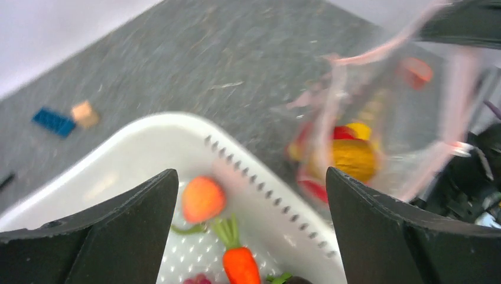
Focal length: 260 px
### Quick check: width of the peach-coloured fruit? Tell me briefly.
Approximately 6.2 centimetres.

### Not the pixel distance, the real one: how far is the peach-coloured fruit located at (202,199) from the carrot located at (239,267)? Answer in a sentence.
The distance is about 9.9 centimetres.

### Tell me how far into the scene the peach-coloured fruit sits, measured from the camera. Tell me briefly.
Roughly 35.1 centimetres.

